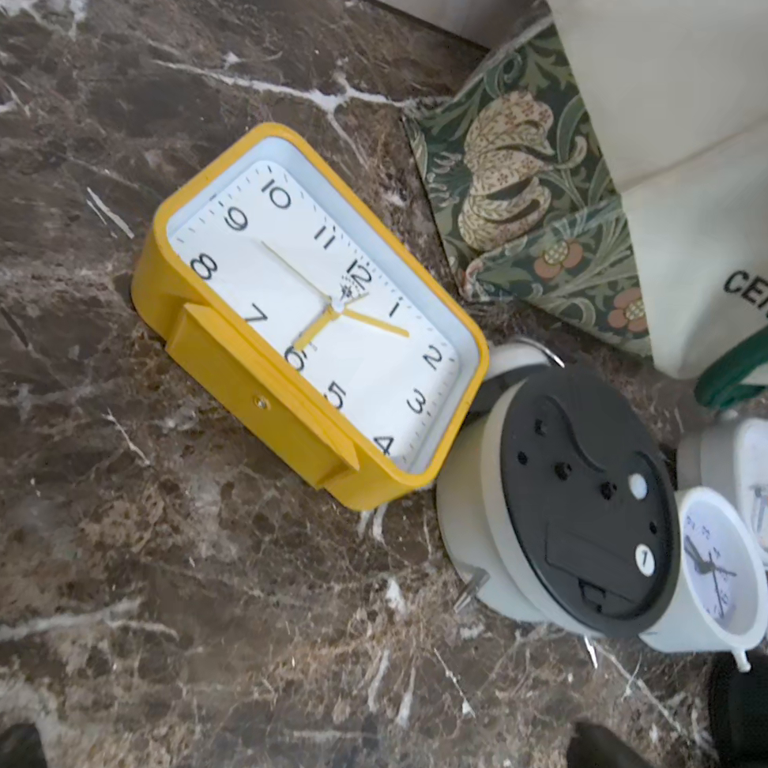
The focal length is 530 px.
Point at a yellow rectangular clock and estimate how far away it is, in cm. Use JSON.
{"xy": [290, 302], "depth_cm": 22.5}
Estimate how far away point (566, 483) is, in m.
0.239
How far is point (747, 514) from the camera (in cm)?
32.9
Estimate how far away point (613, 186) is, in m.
0.283
